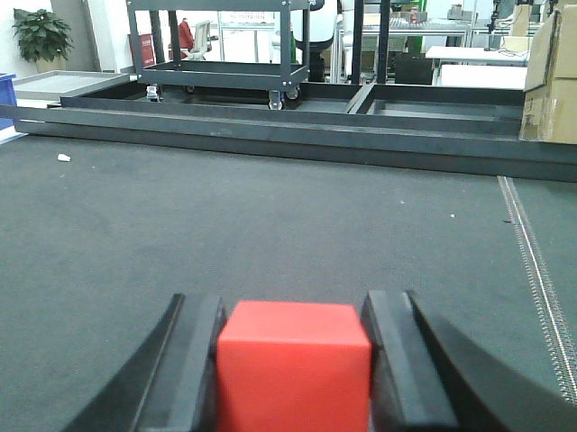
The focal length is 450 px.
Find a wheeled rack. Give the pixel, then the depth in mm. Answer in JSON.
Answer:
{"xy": [216, 64], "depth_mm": 2061}

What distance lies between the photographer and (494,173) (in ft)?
3.081

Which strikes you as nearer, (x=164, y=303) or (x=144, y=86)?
(x=164, y=303)

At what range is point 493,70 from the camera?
7.226ft

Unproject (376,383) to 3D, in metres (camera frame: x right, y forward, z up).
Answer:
(0.018, 0.091, -0.037)

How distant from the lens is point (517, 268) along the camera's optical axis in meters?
0.646

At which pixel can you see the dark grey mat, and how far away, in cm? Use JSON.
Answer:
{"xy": [270, 225], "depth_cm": 78.0}

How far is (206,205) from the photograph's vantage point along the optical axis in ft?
2.802

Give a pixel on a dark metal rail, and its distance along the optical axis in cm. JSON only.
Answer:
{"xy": [270, 136], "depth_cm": 105.7}

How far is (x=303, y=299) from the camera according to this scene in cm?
59.3

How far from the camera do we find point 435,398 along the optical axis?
0.078m

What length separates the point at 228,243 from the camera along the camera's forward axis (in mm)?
729

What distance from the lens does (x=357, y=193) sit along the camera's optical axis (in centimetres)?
88.7

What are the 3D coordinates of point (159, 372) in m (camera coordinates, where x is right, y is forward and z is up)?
(-0.024, 0.084, -0.032)

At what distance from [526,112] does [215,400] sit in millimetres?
1127

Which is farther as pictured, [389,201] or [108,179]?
[108,179]

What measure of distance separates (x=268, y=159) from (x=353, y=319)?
97.6cm

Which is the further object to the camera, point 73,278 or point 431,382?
point 73,278

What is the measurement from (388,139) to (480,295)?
465 mm

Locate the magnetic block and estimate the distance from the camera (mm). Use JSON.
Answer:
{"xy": [292, 364], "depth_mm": 94}

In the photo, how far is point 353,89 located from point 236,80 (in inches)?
19.92
